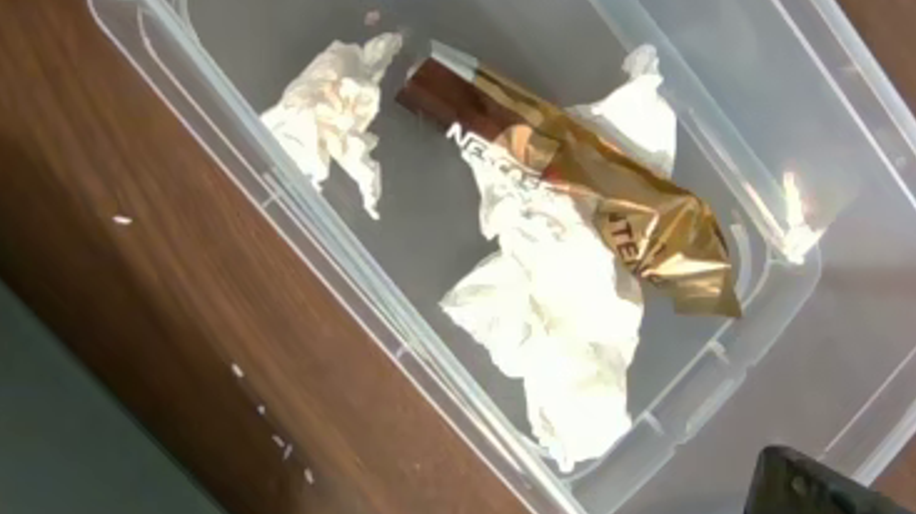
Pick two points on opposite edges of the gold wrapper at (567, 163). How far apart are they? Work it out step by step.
True size ~ 15.4 cm
Opposite edges: (431, 61), (732, 287)
Size in the image = sqrt((732 - 431)**2 + (287 - 61)**2) = 376 px
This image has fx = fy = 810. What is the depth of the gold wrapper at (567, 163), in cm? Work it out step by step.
Distance from the camera = focal length * true size / size in the image = 810 * 15.4 / 376 = 33.2 cm
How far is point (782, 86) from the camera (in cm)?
33.2
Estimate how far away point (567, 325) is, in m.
0.335
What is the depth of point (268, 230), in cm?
34.1
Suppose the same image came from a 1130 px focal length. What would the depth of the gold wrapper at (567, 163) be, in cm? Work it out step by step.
Distance from the camera = focal length * true size / size in the image = 1130 * 15.4 / 376 = 46.3 cm
